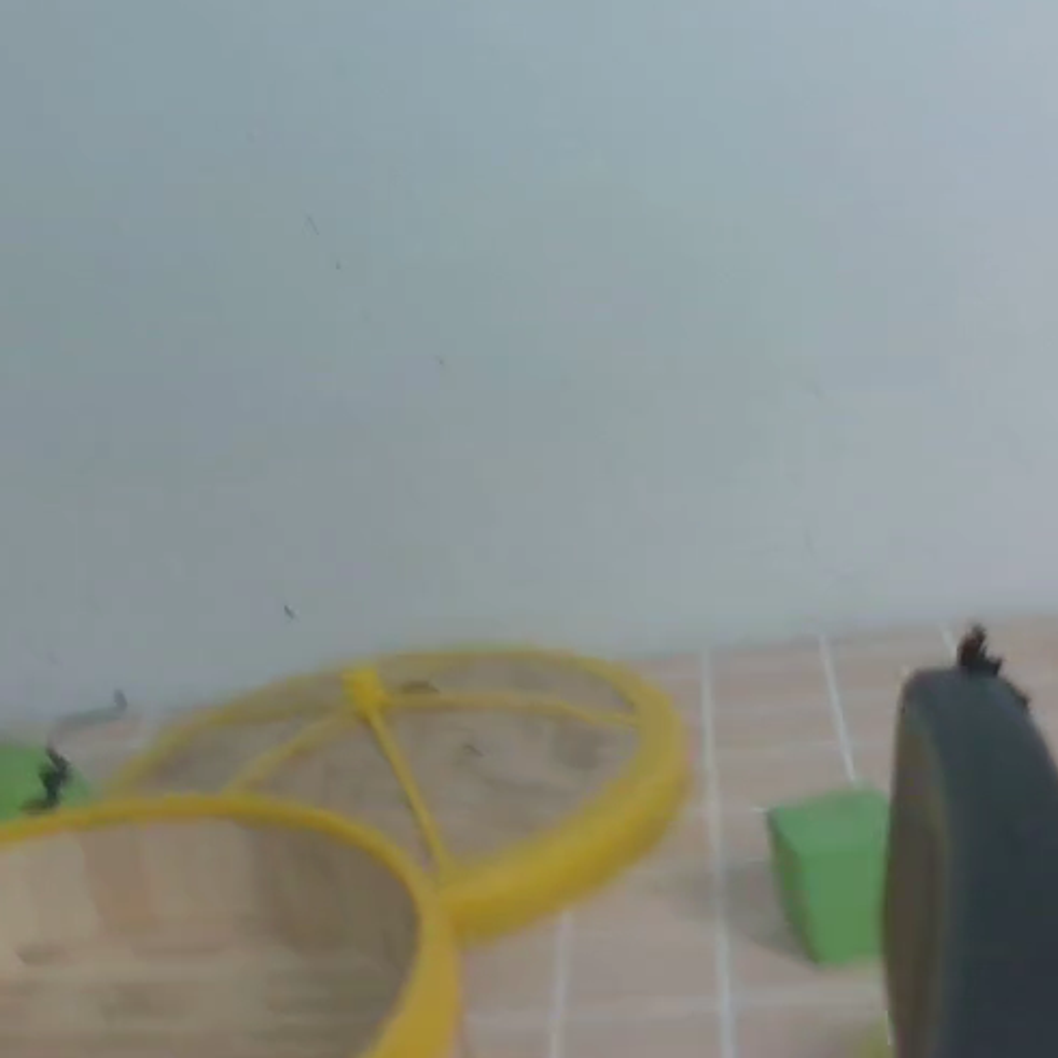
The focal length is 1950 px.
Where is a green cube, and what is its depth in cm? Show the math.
Location: (826, 828)
Endpoints: (825, 796), (842, 961)
Apparent size = sqrt((842 - 825)^2 + (961 - 796)^2) = 166 px
True size ≈ 4.7 cm
Distance = focal length * true size / apparent size = 1950 * 4.7 / 166 = 55.2 cm
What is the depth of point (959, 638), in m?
0.770
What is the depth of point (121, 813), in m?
0.597
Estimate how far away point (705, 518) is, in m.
0.794
